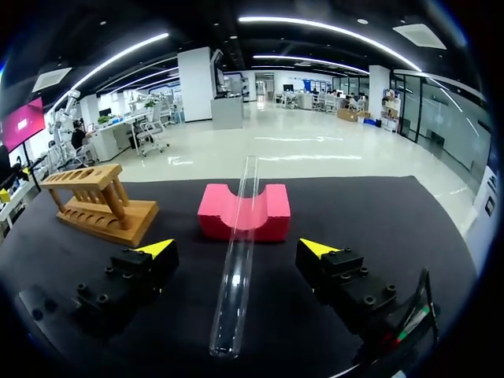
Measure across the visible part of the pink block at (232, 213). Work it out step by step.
Real span ≈ 7.9 cm
Edge pixels: (198, 213), (290, 213)
Span in pixels = 290 - 198 = 92 px
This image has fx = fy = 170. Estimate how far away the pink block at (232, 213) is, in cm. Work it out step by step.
Distance = focal length * real span / span in pixels = 170 * 7.9 / 92 = 14.6 cm
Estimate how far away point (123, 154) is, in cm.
287.5
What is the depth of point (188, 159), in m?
2.347
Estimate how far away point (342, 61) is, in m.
3.847
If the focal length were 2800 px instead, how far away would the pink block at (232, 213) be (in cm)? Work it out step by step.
Distance = focal length * real span / span in pixels = 2800 * 7.9 / 92 = 240.4 cm
